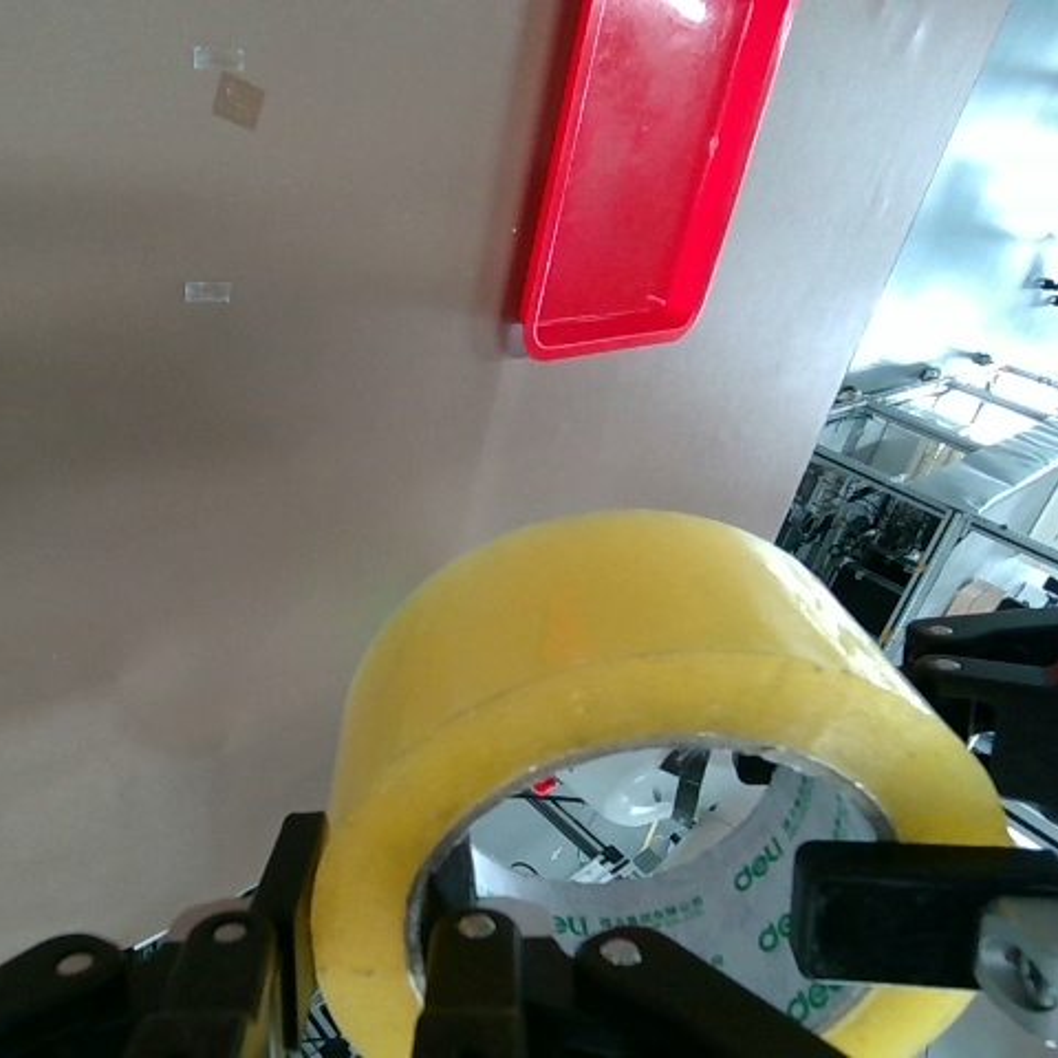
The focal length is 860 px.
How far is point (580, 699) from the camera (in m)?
0.111
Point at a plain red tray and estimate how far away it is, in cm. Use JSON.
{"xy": [671, 76], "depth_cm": 73.3}
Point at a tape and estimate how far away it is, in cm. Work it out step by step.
Location: (627, 629)
Edge pixels: (330, 830), (894, 670)
Apparent span = √((894 - 330)² + (830 - 670)²) = 586 px
Real span ≈ 8.4 cm
Distance from the camera = focal length × real span / apparent span = 860 × 8.4 / 586 = 12.3 cm
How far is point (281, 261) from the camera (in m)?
0.571
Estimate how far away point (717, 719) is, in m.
0.113
